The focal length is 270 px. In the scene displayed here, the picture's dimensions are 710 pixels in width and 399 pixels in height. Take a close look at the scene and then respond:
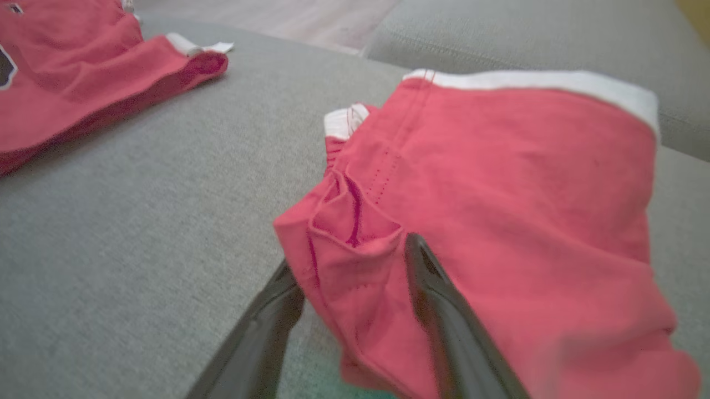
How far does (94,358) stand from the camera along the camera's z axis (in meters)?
0.111

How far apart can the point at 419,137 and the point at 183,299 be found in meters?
0.134

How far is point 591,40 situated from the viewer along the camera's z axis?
0.378m

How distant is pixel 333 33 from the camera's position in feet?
3.769

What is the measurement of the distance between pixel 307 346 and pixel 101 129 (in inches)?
8.21

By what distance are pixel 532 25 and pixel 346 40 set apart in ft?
2.983

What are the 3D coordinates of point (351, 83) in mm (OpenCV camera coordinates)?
(-3, -122, 241)

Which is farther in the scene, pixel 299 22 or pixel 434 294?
pixel 299 22

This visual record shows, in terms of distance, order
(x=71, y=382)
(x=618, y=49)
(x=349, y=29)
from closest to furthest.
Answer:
1. (x=71, y=382)
2. (x=618, y=49)
3. (x=349, y=29)

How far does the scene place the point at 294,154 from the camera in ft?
0.582

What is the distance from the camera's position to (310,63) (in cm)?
26.3

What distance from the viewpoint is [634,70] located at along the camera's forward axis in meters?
0.350

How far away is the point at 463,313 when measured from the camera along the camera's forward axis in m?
0.072

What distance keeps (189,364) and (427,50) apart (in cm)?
46.8

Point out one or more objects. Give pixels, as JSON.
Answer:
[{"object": "shorts", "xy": [498, 182]}]

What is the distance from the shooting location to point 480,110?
136mm

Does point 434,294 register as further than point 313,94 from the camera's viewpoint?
No

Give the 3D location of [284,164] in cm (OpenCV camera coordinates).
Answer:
(-4.4, -3.6, 17.1)
